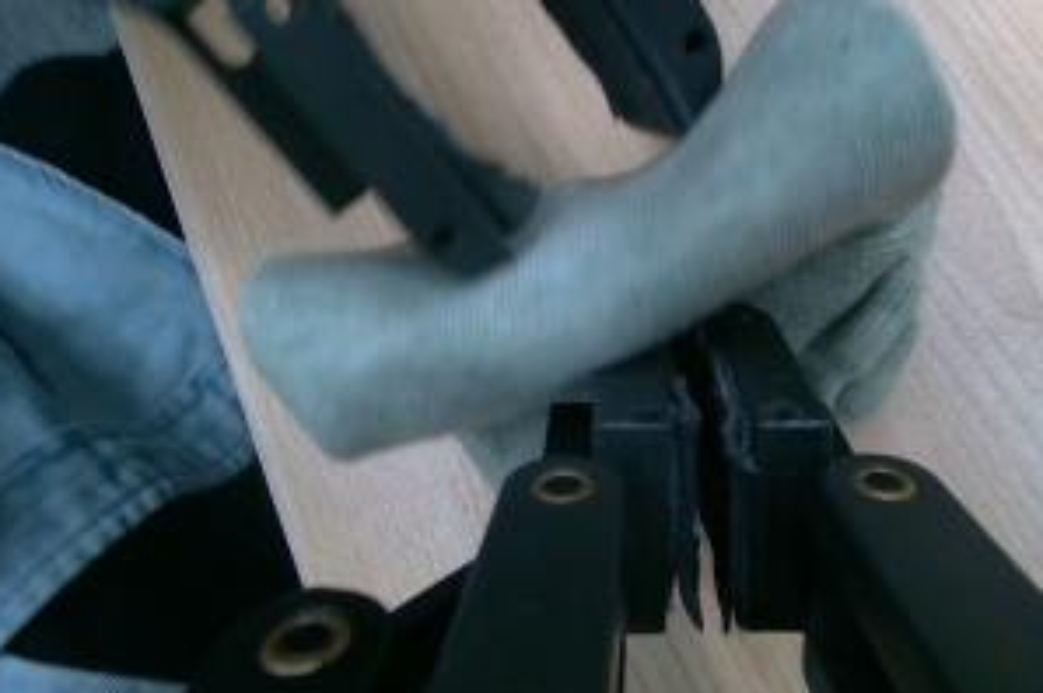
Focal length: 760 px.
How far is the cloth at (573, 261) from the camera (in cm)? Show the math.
Physical span ~ 7.1 cm
Edges: (295, 413), (931, 67)
Apparent span = sqrt((931 - 295)**2 + (413 - 67)**2) = 724 px
Depth = focal length * physical span / apparent span = 760 * 7.1 / 724 = 7.5 cm
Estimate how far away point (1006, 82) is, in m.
0.134
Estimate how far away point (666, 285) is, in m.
0.072
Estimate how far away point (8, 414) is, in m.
0.207
